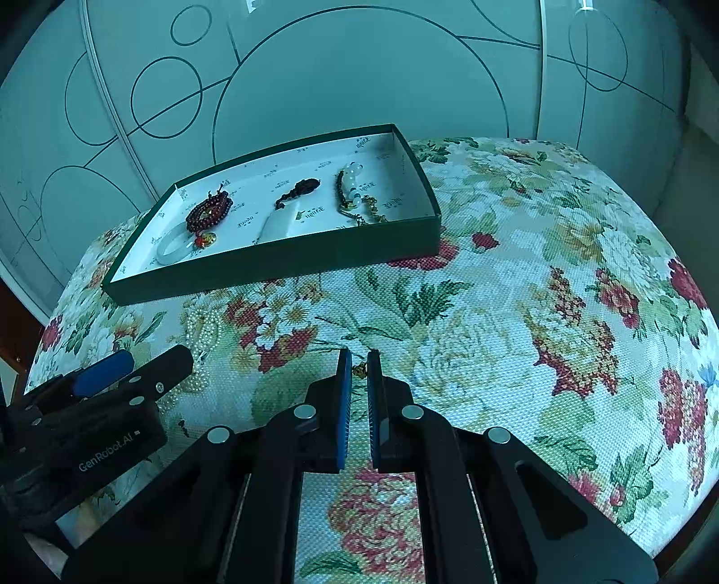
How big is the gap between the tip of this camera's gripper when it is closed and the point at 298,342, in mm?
55

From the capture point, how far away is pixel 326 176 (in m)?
0.300

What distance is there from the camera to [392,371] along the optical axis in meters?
0.146

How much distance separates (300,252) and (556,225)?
0.725 feet

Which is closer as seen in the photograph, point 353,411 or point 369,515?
point 369,515

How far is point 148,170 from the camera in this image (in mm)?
374

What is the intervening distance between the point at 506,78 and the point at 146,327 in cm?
57.1

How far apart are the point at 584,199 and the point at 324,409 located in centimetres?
32.6

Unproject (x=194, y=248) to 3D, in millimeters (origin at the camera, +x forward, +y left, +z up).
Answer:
(252, 173, 43)

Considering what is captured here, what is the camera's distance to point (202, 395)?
0.149 meters

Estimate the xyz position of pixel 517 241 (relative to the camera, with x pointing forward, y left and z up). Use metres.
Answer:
(0.194, -0.126, 0.039)

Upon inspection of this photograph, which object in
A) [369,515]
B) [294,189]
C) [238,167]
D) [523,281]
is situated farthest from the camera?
[238,167]

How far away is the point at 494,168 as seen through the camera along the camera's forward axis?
271 mm

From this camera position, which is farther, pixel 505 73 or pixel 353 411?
pixel 505 73

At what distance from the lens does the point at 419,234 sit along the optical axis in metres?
0.177

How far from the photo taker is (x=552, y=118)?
0.335 metres

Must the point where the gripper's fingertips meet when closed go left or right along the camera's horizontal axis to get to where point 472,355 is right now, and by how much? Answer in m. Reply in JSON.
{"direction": "right", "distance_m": 0.061}

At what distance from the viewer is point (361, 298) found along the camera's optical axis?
7.16 inches

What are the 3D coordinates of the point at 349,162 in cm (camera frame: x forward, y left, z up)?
(31.5, 1.3, 15.6)

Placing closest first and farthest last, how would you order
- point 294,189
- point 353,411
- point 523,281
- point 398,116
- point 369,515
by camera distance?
point 369,515
point 353,411
point 523,281
point 294,189
point 398,116

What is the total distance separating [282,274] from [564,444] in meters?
0.215

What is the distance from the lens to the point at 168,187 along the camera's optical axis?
0.409 metres

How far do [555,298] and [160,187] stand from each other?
0.611 meters

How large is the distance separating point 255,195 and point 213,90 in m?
0.214

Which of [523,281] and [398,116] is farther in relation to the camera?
[398,116]

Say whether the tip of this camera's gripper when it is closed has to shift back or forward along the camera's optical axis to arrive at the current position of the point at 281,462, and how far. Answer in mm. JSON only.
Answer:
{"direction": "back", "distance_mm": 72}

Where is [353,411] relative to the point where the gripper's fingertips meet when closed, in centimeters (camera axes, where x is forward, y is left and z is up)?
(0.5, 0.4, -2.7)
